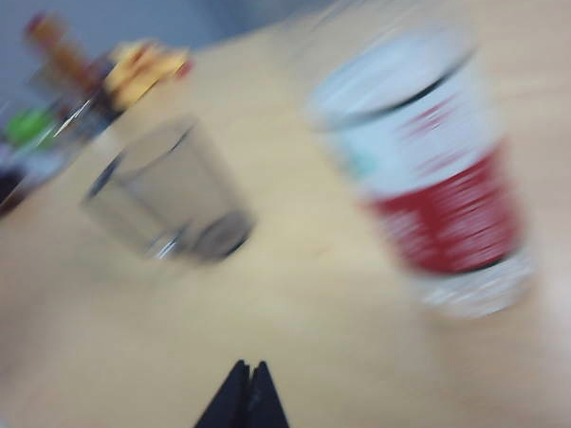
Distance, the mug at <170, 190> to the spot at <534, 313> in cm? ~23.7 centimeters
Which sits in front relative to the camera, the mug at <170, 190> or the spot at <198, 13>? The mug at <170, 190>
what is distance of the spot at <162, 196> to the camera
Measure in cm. ~31.2 centimeters
